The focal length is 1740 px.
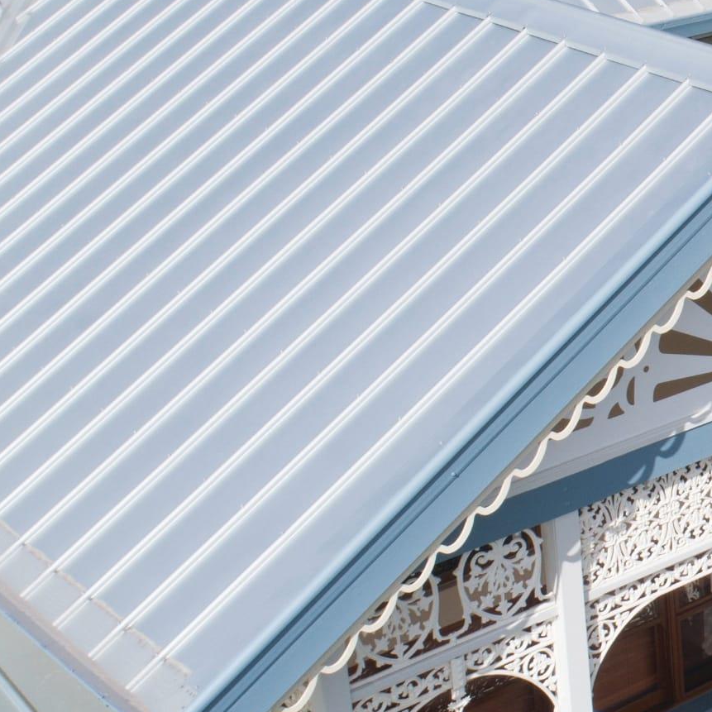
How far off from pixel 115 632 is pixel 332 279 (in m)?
1.61

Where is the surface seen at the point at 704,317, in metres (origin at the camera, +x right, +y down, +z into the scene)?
(1.43, -0.16, 7.11)

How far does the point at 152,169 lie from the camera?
793 centimetres

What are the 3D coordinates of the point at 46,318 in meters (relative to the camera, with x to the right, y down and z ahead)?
(-1.32, -0.16, 7.48)

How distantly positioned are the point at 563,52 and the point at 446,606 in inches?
134

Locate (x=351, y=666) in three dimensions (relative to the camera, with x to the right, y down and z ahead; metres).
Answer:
(-0.02, 1.21, 6.92)

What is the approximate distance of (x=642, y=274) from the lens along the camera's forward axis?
6092 mm

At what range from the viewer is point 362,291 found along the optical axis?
6606mm

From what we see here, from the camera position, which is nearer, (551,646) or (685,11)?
(551,646)

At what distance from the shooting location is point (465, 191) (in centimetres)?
678

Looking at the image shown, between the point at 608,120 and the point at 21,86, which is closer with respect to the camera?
the point at 608,120

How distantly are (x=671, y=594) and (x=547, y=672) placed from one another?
13.5ft

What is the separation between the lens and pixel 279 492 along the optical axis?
6045mm

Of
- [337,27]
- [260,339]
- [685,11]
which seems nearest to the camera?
[260,339]

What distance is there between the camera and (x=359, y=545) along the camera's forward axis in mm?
5656

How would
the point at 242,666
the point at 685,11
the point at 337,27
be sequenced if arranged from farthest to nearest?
the point at 685,11 > the point at 337,27 > the point at 242,666

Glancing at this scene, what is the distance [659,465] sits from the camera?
23.7ft

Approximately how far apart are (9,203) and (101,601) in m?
2.85

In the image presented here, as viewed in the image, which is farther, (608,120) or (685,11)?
(685,11)

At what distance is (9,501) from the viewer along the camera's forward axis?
6740mm

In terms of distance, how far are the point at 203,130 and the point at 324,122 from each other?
700 mm

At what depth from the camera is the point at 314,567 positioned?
5.69 meters

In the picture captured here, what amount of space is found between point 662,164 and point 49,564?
2672mm
